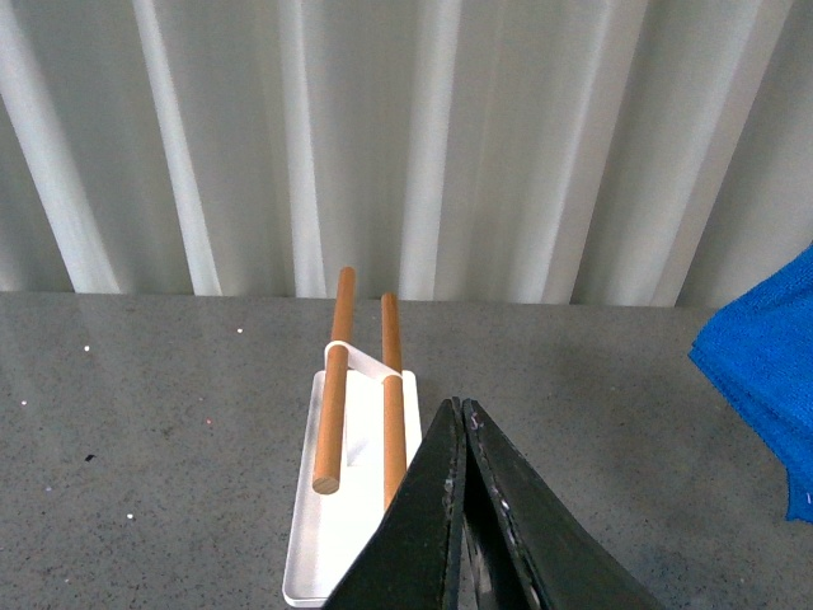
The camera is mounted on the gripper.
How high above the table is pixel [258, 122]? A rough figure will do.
Approx. 23 centimetres.
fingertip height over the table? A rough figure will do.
Approx. 28 centimetres.
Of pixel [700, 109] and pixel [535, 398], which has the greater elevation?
Pixel [700, 109].
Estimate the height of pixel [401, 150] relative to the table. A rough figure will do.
Approx. 20 centimetres.
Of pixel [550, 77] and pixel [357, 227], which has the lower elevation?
Pixel [357, 227].
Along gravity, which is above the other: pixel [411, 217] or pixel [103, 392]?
Pixel [411, 217].
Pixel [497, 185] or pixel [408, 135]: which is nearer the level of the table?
Pixel [497, 185].
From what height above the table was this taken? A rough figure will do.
Approx. 35 centimetres.
